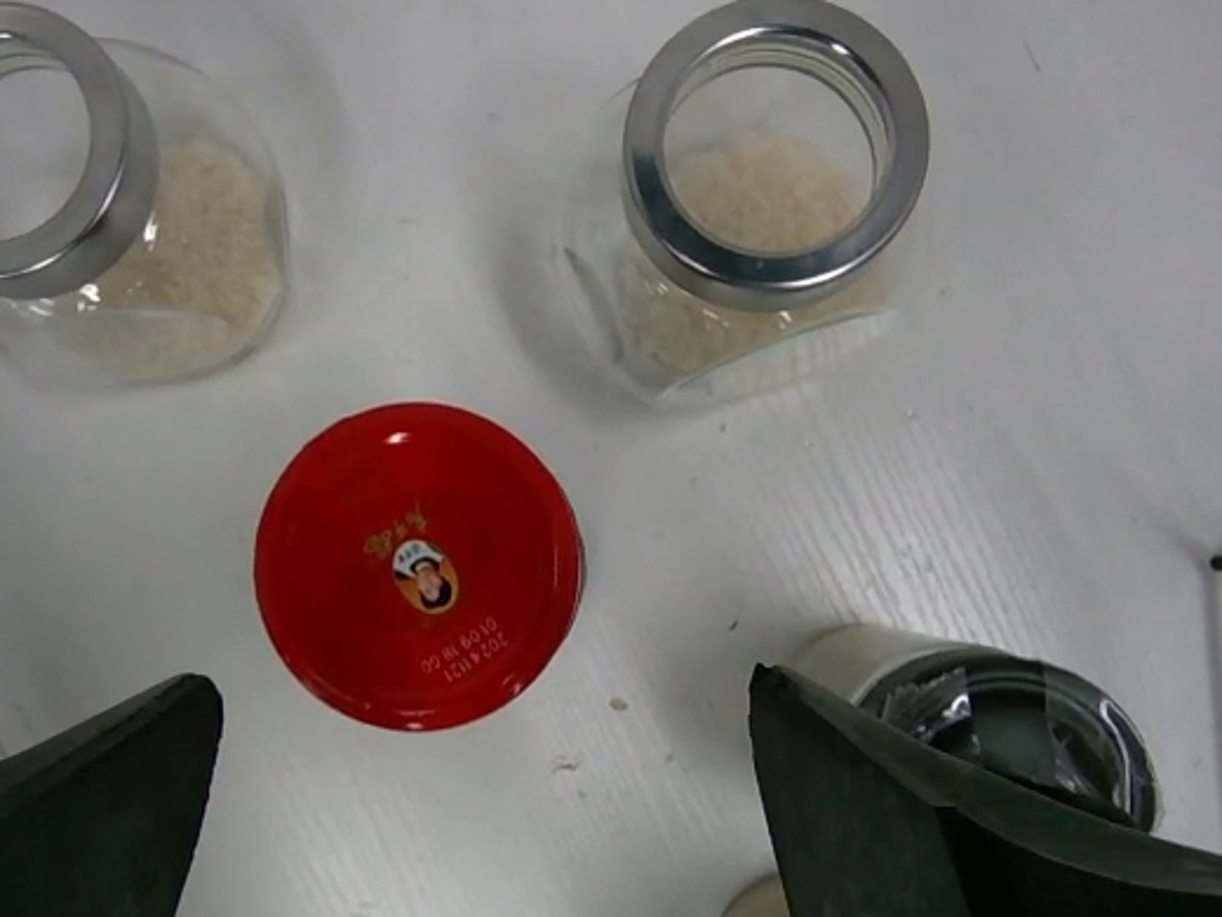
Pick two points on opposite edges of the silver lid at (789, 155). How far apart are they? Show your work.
Actual size ≈ 6.8 cm
Edges: (623, 155), (927, 155)
Size in the image = 927 − 623 = 304 px
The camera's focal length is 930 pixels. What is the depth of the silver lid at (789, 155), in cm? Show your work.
Distance = focal length × actual size ÷ size in the image = 930 × 6.8 ÷ 304 = 20.8 cm
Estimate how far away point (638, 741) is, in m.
0.32
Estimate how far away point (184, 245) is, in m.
0.25
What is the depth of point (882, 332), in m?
0.31
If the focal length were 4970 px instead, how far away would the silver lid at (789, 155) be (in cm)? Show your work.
Distance = focal length × actual size ÷ size in the image = 4970 × 6.8 ÷ 304 = 111.2 cm
